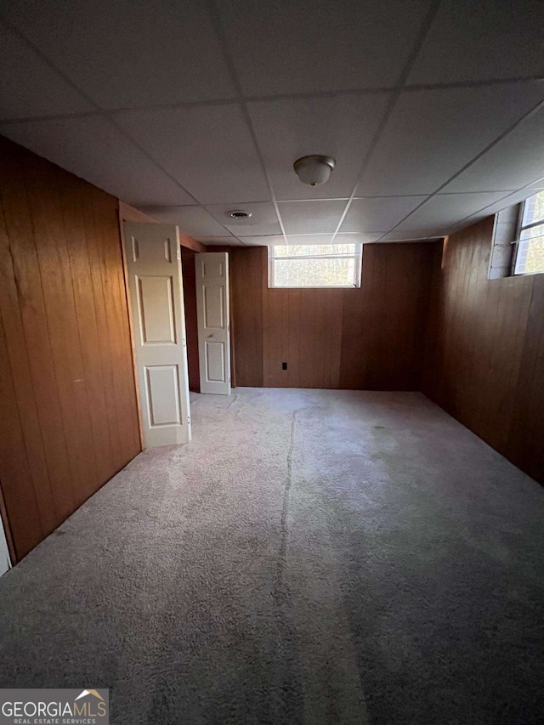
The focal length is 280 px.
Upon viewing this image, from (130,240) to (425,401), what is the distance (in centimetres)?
411

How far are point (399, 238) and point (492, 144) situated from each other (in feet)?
8.09

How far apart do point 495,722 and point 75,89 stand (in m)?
2.77

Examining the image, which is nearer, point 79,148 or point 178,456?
point 79,148

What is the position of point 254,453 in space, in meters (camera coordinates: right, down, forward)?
(-0.16, 0.86, 2.67)

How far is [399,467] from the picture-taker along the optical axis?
8.05 ft

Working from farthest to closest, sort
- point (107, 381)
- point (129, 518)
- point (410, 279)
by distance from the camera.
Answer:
point (410, 279), point (107, 381), point (129, 518)

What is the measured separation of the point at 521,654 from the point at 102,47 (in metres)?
2.74

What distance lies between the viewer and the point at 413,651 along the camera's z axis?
1.16m

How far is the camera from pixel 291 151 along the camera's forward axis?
1596mm

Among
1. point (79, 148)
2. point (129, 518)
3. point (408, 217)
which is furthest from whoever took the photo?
point (408, 217)

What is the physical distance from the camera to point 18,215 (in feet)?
4.94

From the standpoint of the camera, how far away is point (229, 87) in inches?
44.3

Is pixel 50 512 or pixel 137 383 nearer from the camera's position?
pixel 50 512

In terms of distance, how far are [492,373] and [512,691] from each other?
2.45m

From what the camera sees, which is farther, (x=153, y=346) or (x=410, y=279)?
(x=410, y=279)

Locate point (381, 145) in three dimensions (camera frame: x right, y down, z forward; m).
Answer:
(0.59, -1.17, 1.53)

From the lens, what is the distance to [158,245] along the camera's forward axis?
8.19ft

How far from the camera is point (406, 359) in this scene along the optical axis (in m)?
4.46

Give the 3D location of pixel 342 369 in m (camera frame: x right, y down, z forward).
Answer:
(1.15, 0.11, 4.63)

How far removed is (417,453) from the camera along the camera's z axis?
267cm

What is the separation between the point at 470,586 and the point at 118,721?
1.59m

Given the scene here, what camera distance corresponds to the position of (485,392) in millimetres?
2891
